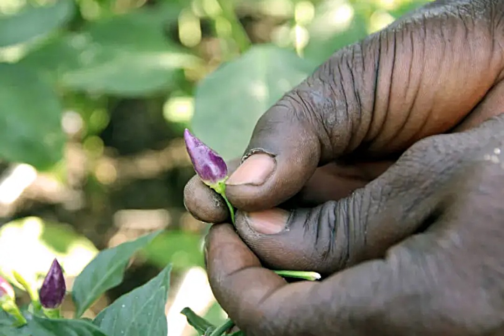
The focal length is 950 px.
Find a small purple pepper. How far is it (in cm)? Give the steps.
Pixel: (208, 165)
Opposite edges: (186, 128), (233, 222)
Apparent span = √((233 − 186)² + (222 − 128)²) = 105 px
Actual span ≈ 2.5 cm
Depth = focal length × actual span ÷ apparent span = 950 × 2.5 ÷ 105 = 22.6 cm
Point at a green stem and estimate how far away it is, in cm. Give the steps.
Pixel: (299, 274)
Opposite edges: (273, 271), (320, 276)
Apparent span = √((320 − 273)² + (276 − 271)²) = 47 px
Actual span ≈ 1.1 cm
Depth = focal length × actual span ÷ apparent span = 950 × 1.1 ÷ 47 = 22.2 cm
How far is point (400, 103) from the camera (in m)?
0.258
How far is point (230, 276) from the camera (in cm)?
21.2
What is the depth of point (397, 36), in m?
0.258
